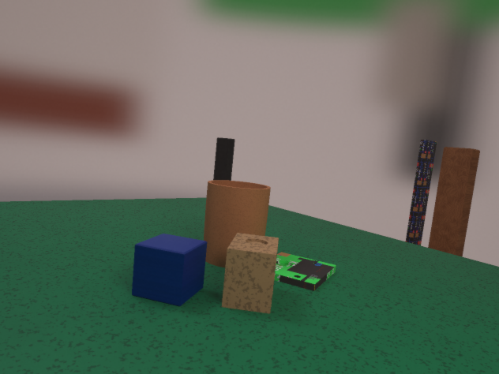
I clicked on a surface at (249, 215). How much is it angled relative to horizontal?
About 89°
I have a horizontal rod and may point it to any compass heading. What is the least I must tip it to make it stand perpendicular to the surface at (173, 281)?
About 0°
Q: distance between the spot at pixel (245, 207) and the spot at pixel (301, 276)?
About 11 cm
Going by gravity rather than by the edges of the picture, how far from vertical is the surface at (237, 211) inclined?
About 1°
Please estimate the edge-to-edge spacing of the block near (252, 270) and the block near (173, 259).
About 3 cm
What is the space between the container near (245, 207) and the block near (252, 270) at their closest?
About 5 cm
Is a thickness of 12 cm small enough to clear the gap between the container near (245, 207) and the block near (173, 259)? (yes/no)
No
